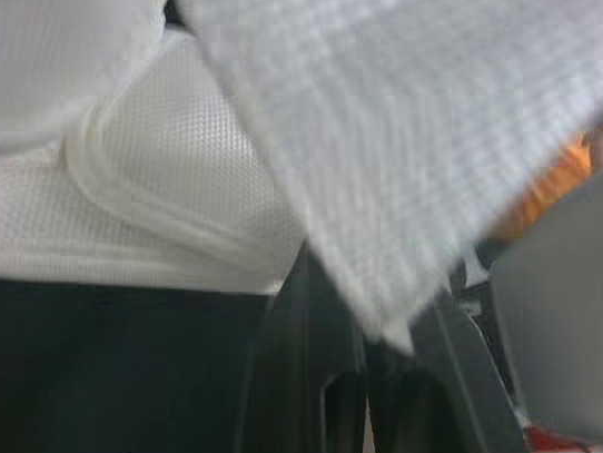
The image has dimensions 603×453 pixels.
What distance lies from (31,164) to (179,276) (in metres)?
0.041

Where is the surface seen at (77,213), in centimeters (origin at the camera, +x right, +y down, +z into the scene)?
(-4.9, -0.3, 9.7)

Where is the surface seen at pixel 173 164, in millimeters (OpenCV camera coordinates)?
(-30, -15, 103)

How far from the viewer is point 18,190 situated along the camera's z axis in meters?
0.095

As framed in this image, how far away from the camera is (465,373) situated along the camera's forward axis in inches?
2.38

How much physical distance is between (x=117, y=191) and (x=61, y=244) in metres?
0.016

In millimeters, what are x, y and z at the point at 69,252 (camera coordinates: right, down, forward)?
(-49, 5, 95)

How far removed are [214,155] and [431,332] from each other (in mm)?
65

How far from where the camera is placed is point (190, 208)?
0.099 meters

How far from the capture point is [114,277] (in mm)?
94

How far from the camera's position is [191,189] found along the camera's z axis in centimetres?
10.1

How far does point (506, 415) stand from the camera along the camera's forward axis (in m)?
0.058

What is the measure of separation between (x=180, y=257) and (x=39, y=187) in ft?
0.114

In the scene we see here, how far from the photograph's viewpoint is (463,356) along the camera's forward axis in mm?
62

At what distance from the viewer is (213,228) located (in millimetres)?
99

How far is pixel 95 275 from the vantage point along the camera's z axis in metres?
0.095
